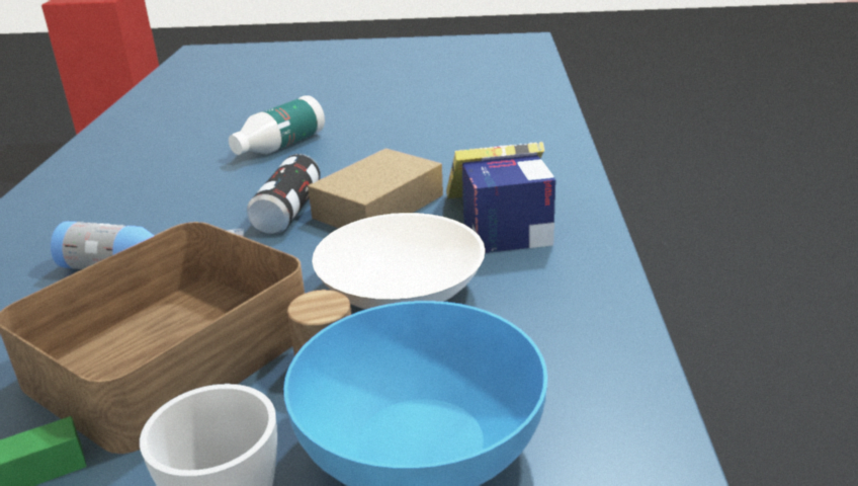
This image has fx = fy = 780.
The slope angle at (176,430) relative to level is 82°.
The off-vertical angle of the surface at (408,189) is 0°.
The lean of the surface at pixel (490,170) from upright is 90°.
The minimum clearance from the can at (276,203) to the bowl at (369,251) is 104 mm.
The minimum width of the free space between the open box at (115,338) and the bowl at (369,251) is 19 mm.
